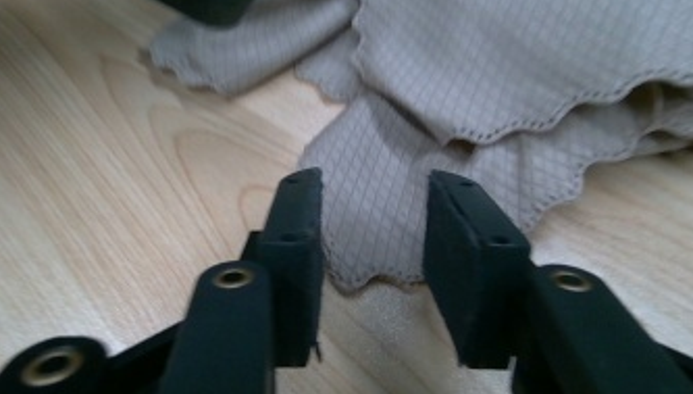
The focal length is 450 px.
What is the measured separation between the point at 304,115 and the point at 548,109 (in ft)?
0.22

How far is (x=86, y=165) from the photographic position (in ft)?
0.43

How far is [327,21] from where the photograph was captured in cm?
14.3

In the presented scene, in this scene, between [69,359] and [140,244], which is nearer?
[69,359]

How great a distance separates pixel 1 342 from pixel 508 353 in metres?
0.12

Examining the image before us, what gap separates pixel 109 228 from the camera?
121 mm

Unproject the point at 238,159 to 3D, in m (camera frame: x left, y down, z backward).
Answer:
(0.031, -0.011, -0.130)

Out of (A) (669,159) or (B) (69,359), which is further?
(A) (669,159)

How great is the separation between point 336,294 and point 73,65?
12.2cm

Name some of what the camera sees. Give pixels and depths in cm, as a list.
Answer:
- cloth (388, 194): 11.0 cm

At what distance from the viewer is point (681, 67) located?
95mm

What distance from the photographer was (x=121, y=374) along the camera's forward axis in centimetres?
6.2

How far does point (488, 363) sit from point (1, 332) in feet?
0.37

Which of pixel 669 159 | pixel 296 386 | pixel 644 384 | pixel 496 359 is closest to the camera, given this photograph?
pixel 644 384

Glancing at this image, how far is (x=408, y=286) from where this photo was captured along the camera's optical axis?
0.359 ft

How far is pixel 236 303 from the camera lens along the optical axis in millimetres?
64

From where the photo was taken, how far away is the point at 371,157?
0.396ft

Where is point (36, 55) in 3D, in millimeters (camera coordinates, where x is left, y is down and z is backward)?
(109, -50, -156)
